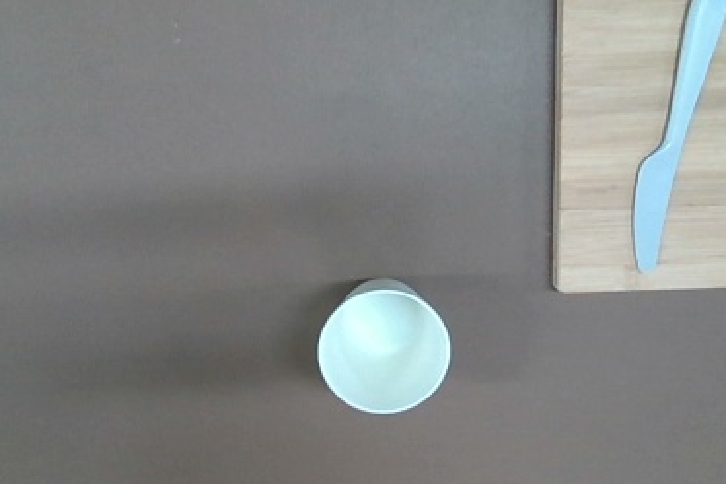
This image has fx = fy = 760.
**Question:** The cup located at (384, 348) — how wide is it in reality?
**Answer:** It's about 3.2 inches across.

**Question:** i need the depth for the cup located at (384, 348)
**Answer:** Depth: 19.8 inches.

